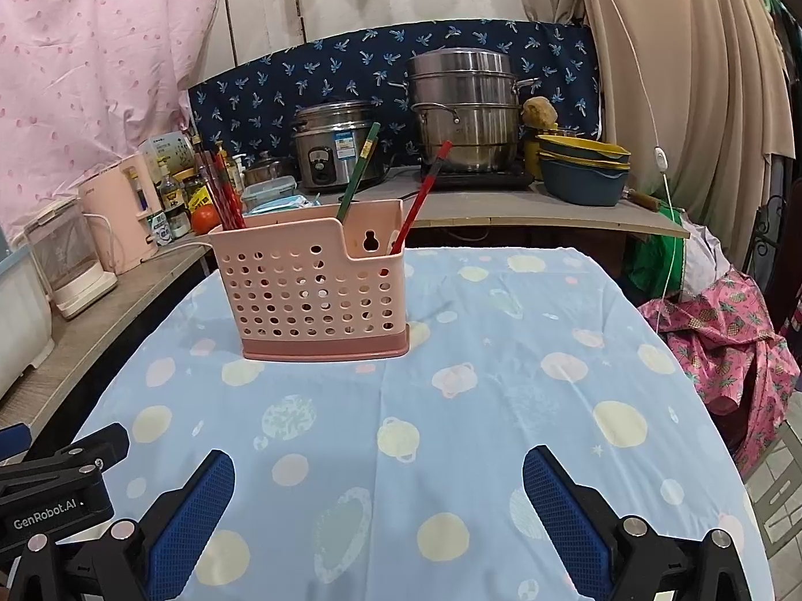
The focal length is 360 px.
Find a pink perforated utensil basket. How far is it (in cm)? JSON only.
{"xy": [315, 287], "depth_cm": 32.1}
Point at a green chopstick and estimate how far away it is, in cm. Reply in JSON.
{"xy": [356, 172], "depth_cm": 30.8}
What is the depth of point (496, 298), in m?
0.425
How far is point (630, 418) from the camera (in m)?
0.252
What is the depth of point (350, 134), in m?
0.812
